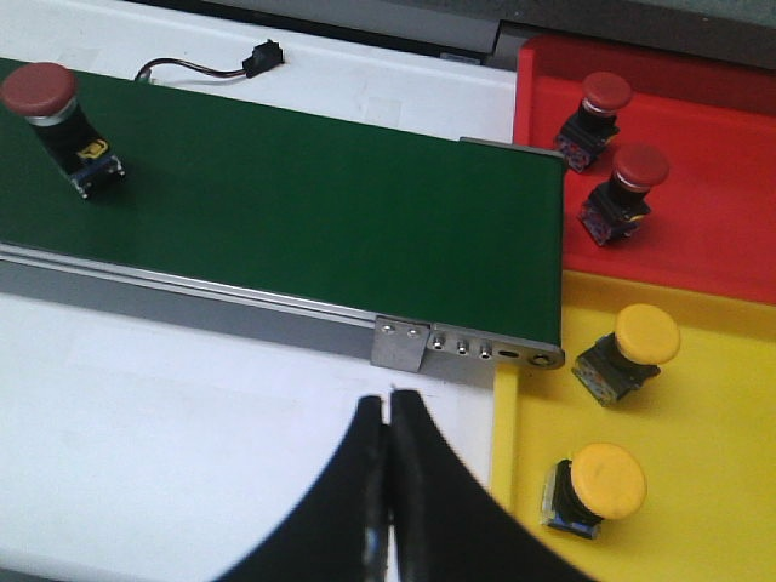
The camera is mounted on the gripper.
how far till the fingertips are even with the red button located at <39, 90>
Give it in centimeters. 23.4
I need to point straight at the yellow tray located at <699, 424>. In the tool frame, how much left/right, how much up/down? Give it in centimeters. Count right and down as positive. [+20.5, +16.2]
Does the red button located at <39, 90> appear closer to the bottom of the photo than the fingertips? no
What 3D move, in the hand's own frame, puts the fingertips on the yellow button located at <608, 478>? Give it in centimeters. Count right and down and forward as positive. [+10.8, +13.0, +15.1]
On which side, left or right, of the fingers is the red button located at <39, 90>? left
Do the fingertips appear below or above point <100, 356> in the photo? below
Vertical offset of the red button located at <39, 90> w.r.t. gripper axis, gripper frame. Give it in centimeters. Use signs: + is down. -5.2
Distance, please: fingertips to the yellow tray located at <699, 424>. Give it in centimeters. 35.8
